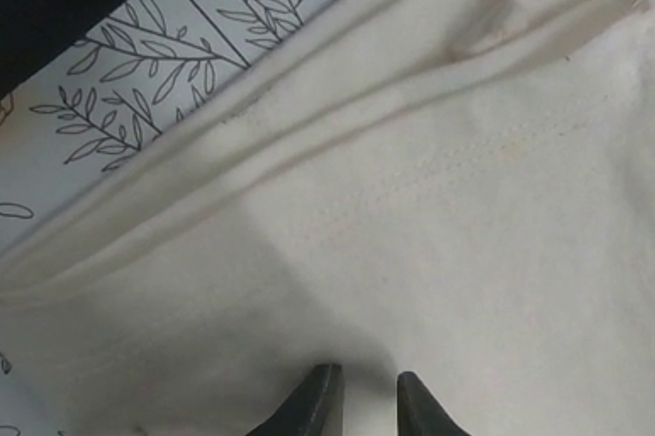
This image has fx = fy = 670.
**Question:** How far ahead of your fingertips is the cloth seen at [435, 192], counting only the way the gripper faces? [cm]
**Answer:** Still 3.1 cm.

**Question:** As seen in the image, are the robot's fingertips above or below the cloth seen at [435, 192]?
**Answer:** The robot's fingertips appear below the cloth seen at [435, 192] in the image.

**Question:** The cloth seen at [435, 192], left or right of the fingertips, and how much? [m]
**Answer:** Around 0.015 m right.

